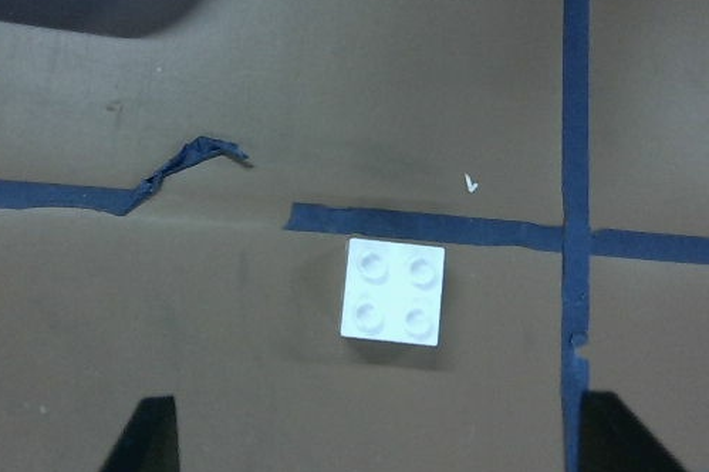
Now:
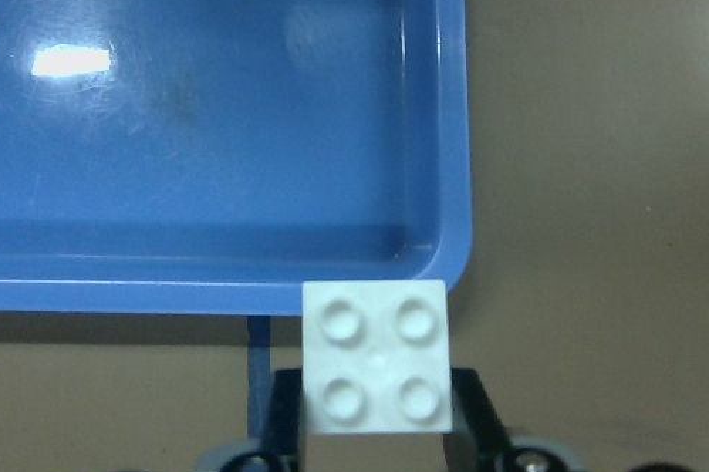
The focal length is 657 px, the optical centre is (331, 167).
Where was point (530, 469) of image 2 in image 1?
on the gripper
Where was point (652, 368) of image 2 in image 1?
[414, 93]
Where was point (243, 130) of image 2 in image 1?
out of view
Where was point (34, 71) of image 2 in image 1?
out of view
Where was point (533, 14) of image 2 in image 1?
out of view
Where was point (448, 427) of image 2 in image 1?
on the gripper
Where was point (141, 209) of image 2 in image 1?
out of view
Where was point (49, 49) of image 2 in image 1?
out of view
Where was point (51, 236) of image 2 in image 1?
out of view
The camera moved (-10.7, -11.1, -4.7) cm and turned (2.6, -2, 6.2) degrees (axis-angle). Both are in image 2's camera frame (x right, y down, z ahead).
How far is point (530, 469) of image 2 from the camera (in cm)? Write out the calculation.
Same point in image 1: it moves with the camera, so can't triangulate
Depth by eye ~ 11.0 cm
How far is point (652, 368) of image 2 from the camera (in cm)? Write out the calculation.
Same point in image 1: (414, 93)
Lens distortion: small
With the camera's turn undone = (414, 93) rotated by (-2.6, 2, -6.2) degrees = (430, 113)
Disparity in y = 113 - 368 = -255 px
Pixels from centre = 113 - 167 = -54 px
Depth = (focal length * move down - pixels from centre * move ahead) / disparity = (657 * (-11.1) - (-54) * (-4.7)) / (-255) = (-7292.7 - 253.8) / (-255) = -7546.5 / (-255) = 29.6 cm
